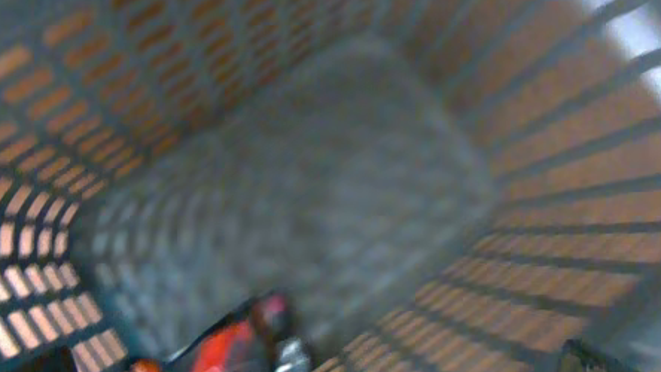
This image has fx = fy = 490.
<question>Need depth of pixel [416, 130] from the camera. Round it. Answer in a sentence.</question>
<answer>From the viewpoint of this photo, pixel [416, 130] is 46 centimetres away.</answer>
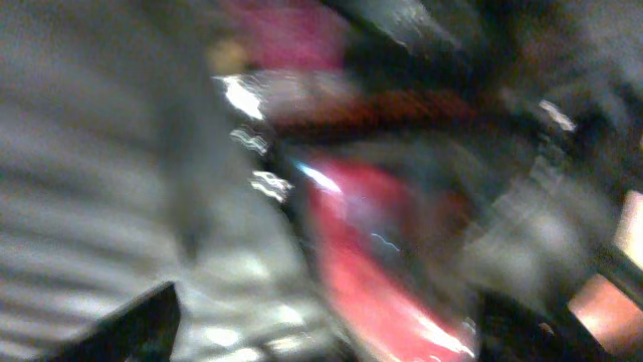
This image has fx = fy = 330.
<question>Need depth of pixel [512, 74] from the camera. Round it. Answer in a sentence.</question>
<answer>From the viewpoint of this photo, pixel [512, 74] is 11 centimetres away.</answer>
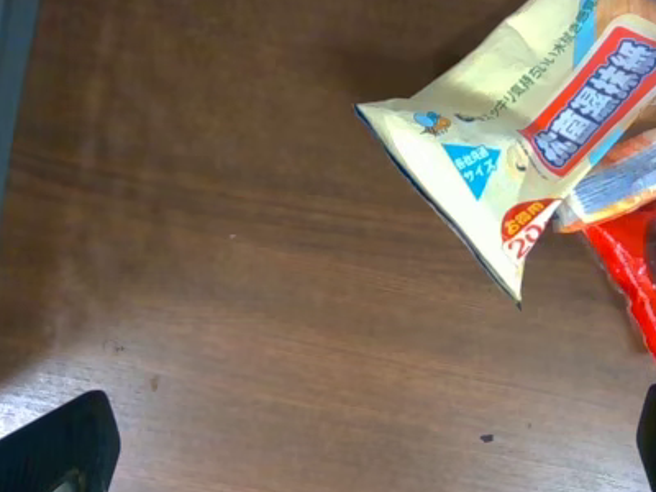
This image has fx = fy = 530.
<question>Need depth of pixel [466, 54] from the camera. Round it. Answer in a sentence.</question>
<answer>From the viewpoint of this photo, pixel [466, 54] is 32 centimetres away.</answer>
